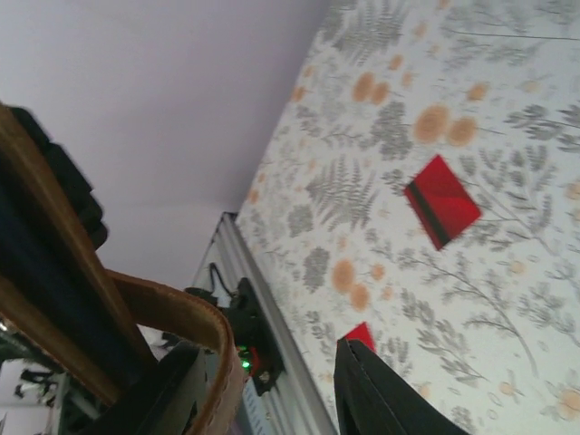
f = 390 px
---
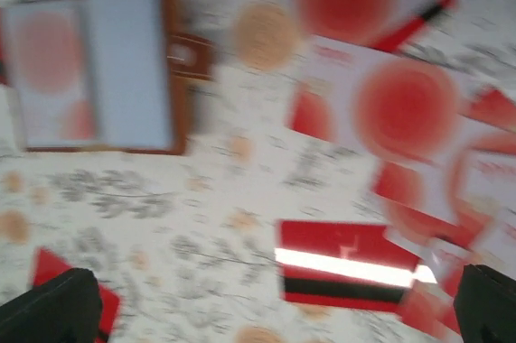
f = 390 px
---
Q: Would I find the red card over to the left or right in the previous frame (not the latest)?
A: right
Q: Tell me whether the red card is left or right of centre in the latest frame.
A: right
